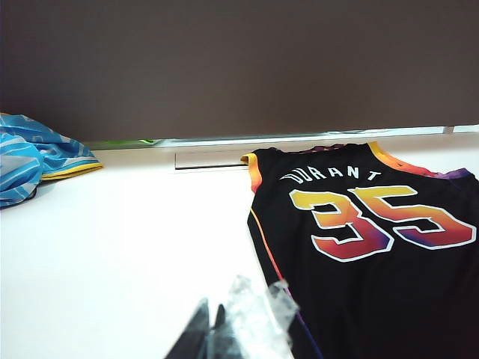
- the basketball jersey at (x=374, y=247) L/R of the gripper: Right
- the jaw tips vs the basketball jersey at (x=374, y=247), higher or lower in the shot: Lower
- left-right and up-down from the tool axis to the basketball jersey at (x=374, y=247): Right by 16.0 cm / down by 18.8 cm
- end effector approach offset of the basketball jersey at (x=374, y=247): 25.3 cm
